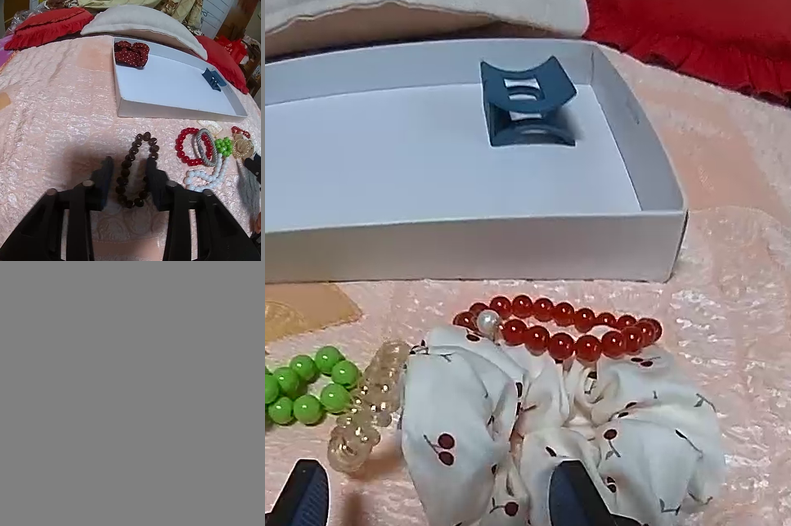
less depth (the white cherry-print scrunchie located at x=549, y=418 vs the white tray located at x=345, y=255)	the white cherry-print scrunchie
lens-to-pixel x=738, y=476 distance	13.8 centimeters
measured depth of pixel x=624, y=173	25.9 centimeters
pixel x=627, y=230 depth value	18.1 centimeters
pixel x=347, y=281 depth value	19.2 centimeters
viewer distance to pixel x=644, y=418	12.0 centimeters
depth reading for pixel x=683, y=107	32.9 centimeters
